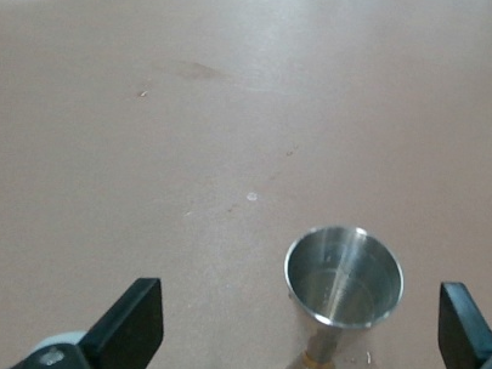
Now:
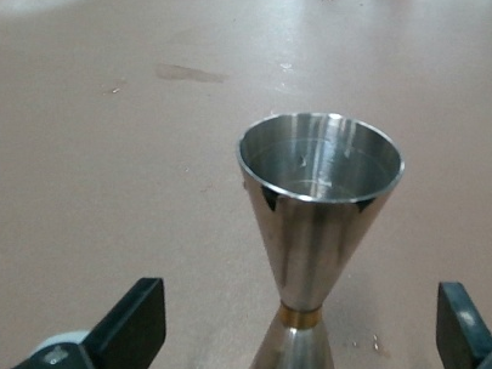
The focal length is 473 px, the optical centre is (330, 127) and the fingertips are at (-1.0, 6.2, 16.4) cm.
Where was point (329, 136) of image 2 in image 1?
[353, 244]
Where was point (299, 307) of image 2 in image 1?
[318, 359]
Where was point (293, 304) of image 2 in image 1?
[314, 357]
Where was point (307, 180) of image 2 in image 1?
[333, 269]
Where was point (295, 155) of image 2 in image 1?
[324, 253]
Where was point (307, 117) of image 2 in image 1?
[334, 227]
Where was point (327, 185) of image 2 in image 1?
[349, 278]
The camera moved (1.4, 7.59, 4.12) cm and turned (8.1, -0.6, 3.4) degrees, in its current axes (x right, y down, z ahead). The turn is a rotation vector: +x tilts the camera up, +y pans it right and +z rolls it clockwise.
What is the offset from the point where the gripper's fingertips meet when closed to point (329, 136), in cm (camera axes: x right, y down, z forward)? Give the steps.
Same point in image 1: (353, 244)
Lens distortion: small
Without the rotation = (353, 244) rotated by (-8.1, 0.6, -3.4) degrees = (368, 316)
Parallax in y = 316 - 136 = 180 px
Pixels from centre = 316 - 127 = 189 px
Depth = (focal length * move down - pixels from centre * move ahead) / parallax = (473 * 7.59 - 189 * 4.12) / 180 = (3590.07 - 778.68) / 180 = 2811.39 / 180 = 15.6 cm
Right of the camera = (x - centre x) * depth / focal length = (329 - 330) * 15.6 / 473 = 0.0 cm
Down from the camera = (y - centre y) * depth / focal length = (136 - 127) * 15.6 / 473 = 0.3 cm
From the fingertips = (right, down, depth) - fingertips = (0.0, 0.3, 15.6) - (-1.0, 6.2, 16.4) = (1.0, -5.9, -0.8) cm
If I closed now, would that point be between the fingertips? no
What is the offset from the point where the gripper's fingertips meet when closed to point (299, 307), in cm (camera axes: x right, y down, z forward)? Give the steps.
Same point in image 1: (318, 359)
Lens distortion: small
Without the rotation = (318, 359) rotated by (-8.1, 0.6, -3.4) degrees = (339, 449)
Parallax in y = 449 - 307 = 142 px
Pixels from centre = 449 - 127 = 322 px
Depth = (focal length * move down - pixels from centre * move ahead) / parallax = (473 * 7.59 - 322 * 4.12) / 142 = (3590.07 - 1326.64) / 142 = 2263.43 / 142 = 15.9 cm
Right of the camera = (x - centre x) * depth / focal length = (299 - 330) * 15.9 / 473 = -1.0 cm
Down from the camera = (y - centre y) * depth / focal length = (307 - 127) * 15.9 / 473 = 6.1 cm
From the fingertips = (right, down, depth) - fingertips = (-1.0, 6.1, 15.9) - (-1.0, 6.2, 16.4) = (0.0, -0.1, -0.5) cm
If I closed now, would that point be between the fingertips? yes
